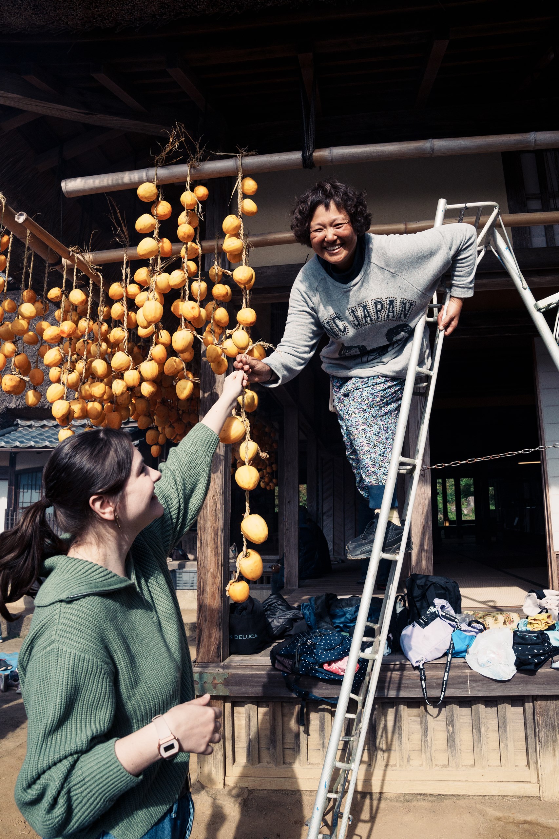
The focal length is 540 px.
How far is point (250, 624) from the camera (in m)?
3.650
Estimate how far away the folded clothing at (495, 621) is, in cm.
373.4
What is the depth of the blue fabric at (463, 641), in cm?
327.3
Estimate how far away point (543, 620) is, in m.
3.502
